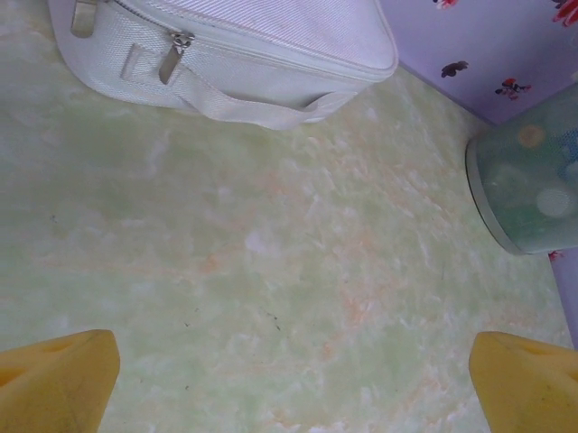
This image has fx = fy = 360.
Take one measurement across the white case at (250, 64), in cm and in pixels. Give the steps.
Actual size ≈ 25.1 cm
Edges: (67, 64), (396, 64)
Apparent size = 396 − 67 = 329 px
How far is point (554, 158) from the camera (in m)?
0.45
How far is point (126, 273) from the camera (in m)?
0.22
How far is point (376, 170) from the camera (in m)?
0.41
